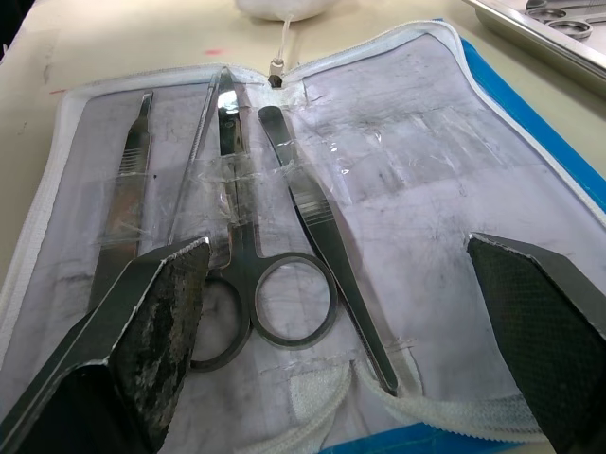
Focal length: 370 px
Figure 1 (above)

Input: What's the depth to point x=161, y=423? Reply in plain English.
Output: It's roughly 6.9cm from the lens.
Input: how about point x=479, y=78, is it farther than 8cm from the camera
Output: Yep.
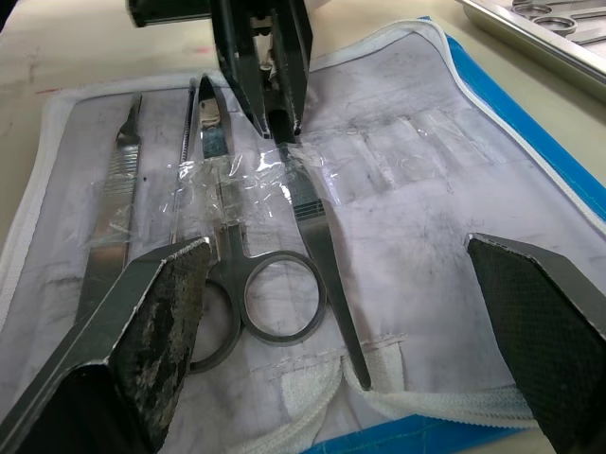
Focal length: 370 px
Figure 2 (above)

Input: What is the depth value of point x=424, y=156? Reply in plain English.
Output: Its depth is about 12.5cm.
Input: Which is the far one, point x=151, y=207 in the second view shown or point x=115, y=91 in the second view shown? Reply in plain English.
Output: I think point x=115, y=91 in the second view shown.
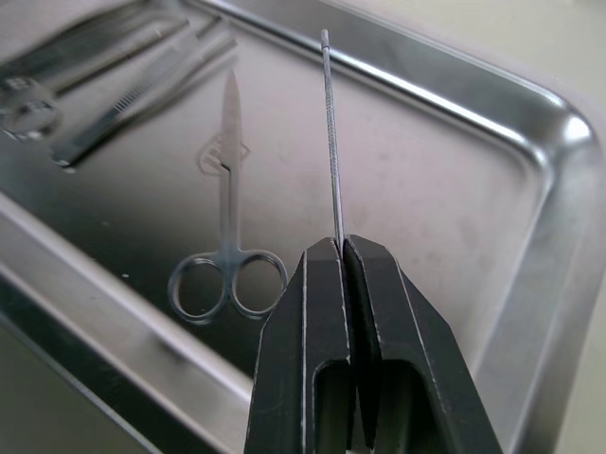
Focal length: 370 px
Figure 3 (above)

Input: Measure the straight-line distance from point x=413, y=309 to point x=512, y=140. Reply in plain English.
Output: 13.7cm
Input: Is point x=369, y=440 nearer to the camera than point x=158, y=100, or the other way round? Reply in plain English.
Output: Point x=369, y=440.
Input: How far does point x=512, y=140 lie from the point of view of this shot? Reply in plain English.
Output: 16.7cm, roughly.
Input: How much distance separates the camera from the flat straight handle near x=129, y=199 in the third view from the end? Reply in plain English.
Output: Its depth is about 11.9cm.
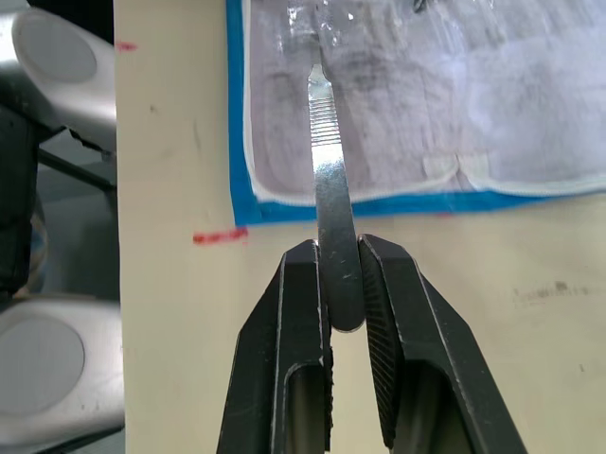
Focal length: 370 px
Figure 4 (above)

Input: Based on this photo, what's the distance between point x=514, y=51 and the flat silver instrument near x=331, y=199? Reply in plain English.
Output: It's about 12.2cm.
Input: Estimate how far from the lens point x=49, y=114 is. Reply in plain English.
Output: The camera is 30.5cm from point x=49, y=114.
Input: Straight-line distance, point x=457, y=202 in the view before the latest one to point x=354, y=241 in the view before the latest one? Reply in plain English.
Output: Around 8.3cm.
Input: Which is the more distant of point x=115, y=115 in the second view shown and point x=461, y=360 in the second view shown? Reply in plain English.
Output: That would be point x=115, y=115 in the second view shown.
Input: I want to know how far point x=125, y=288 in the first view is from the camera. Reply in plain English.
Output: About 6.5cm.
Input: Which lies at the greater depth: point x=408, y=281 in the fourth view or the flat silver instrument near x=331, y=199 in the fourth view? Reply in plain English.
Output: The flat silver instrument near x=331, y=199 in the fourth view lies farther out.
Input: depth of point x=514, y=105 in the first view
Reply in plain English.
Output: The depth is 14.0cm.
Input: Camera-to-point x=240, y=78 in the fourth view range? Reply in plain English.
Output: Estimated at 15.9cm.
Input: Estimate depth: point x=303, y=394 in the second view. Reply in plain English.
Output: Looks like 8.3cm.
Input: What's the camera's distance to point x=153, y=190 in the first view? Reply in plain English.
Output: 12.1cm.
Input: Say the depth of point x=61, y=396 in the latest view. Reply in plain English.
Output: Roughly 24.0cm.
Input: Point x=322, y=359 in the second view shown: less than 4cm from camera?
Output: Nope.
